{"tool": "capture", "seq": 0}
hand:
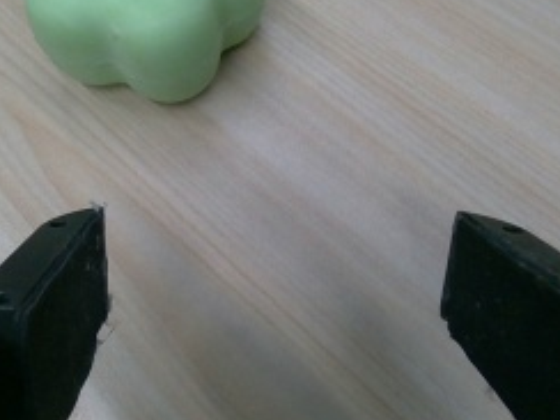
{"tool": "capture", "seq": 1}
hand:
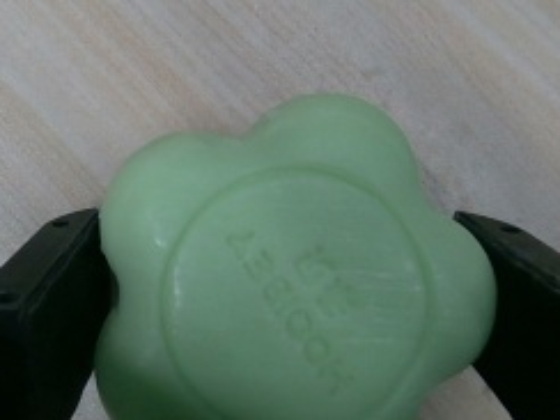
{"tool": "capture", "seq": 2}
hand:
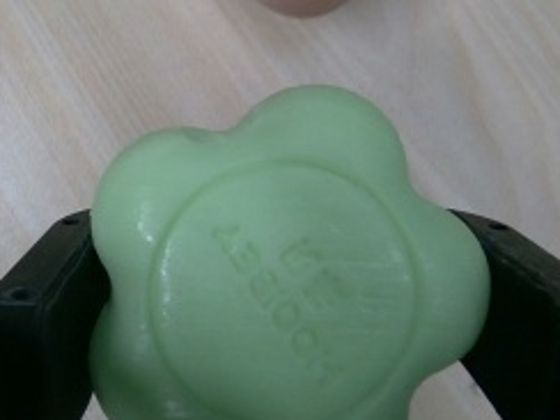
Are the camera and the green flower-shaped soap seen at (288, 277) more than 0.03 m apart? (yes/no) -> Yes.
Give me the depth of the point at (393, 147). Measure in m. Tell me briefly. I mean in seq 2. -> The point at (393, 147) sits 0.077 m from the camera.
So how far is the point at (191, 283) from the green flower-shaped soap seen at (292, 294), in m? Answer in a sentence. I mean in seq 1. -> The direct distance between the point at (191, 283) and the green flower-shaped soap seen at (292, 294) works out to 0.013 m.
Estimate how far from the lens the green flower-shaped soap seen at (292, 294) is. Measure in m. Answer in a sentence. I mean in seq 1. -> The green flower-shaped soap seen at (292, 294) has a depth from the camera of 0.066 m.
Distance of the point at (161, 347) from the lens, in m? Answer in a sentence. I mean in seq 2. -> The point at (161, 347) has a depth from the camera of 0.069 m.
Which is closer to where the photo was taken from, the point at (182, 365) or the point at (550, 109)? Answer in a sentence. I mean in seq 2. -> Between the point at (182, 365) and the point at (550, 109), the one that comes first in depth is the point at (182, 365).
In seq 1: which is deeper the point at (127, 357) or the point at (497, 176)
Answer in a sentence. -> Of the two, the point at (127, 357) and the point at (497, 176), the farther is the point at (497, 176).
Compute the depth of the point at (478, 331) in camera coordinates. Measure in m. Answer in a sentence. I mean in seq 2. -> Relative to the camera, the point at (478, 331) sits at a depth of 0.081 m.
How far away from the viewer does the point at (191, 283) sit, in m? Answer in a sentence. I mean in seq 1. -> From the lens, the point at (191, 283) is about 0.065 m away.
